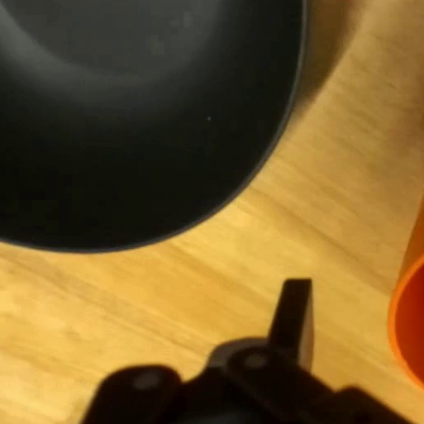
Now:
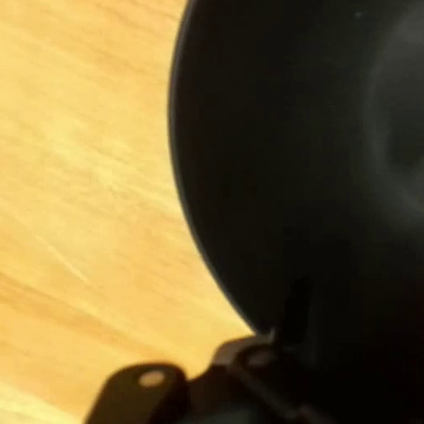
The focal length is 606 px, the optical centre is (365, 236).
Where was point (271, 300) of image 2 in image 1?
moved
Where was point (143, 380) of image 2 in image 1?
on the gripper
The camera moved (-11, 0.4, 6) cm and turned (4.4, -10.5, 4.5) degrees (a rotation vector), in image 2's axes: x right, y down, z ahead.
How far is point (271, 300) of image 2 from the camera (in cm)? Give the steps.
Same point in image 1: it moved, so can't triangulate
Estimated depth ≈ 18.9 cm
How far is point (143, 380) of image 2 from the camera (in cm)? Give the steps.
Same point in image 1: it moves with the camera, so can't triangulate
Estimated depth ≈ 10.5 cm
